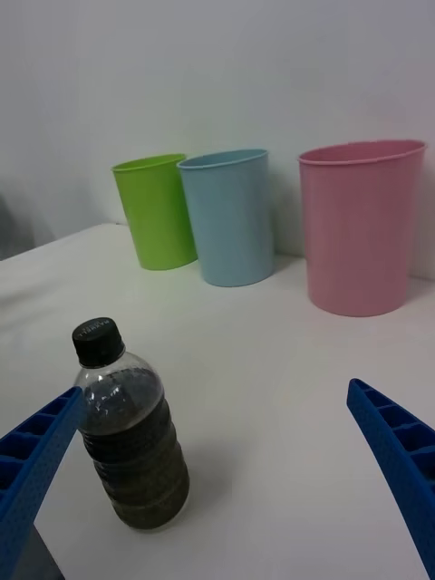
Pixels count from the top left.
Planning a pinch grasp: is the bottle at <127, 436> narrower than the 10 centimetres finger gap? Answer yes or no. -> Yes
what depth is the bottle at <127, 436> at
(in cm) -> The depth of the bottle at <127, 436> is 24 centimetres.
